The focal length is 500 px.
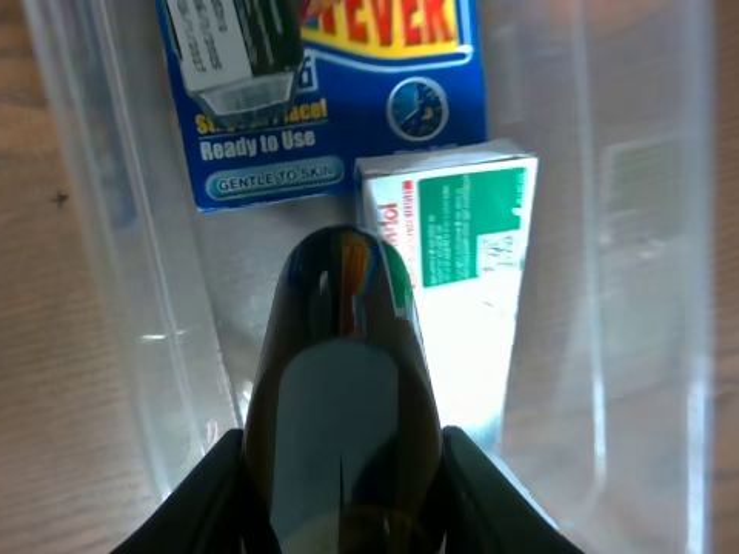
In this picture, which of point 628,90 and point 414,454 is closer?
point 414,454

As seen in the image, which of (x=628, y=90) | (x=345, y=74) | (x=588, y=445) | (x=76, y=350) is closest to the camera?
(x=345, y=74)

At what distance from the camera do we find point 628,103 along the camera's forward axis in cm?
22.2

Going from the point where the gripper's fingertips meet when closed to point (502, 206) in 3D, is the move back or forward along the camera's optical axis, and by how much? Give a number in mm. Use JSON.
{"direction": "forward", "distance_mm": 58}

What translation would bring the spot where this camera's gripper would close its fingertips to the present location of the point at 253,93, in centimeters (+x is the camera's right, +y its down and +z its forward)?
(-1.7, -7.3, 1.1)

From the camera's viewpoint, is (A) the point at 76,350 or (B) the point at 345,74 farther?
(A) the point at 76,350

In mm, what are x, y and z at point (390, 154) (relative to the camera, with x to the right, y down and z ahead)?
(7, -41, 169)

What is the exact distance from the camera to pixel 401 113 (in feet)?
0.549

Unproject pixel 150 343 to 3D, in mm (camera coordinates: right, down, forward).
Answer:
(-86, 26, 190)

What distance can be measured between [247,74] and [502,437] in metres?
0.200

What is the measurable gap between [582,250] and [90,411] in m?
0.218

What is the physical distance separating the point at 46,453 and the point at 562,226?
9.18 inches

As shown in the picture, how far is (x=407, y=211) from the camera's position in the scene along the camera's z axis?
147 millimetres

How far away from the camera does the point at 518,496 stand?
69 mm

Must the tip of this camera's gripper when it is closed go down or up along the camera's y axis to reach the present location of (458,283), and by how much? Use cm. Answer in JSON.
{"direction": "up", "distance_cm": 3.2}

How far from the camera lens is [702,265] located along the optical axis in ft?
0.808

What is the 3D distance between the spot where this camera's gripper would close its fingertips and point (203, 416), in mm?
123

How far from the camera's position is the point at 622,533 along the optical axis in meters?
0.264

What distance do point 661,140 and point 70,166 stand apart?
0.244m

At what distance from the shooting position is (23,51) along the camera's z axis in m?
0.162

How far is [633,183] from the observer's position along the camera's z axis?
0.229 meters

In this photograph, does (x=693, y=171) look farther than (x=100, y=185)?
Yes

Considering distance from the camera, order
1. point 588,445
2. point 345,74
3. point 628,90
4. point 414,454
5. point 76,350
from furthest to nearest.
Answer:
point 588,445 → point 628,90 → point 76,350 → point 345,74 → point 414,454

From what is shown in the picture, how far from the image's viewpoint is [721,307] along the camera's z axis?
25.4cm

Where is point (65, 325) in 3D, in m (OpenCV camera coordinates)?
(-0.116, 0.018, 0.181)

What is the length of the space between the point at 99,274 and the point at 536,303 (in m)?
0.182

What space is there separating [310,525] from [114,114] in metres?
0.163
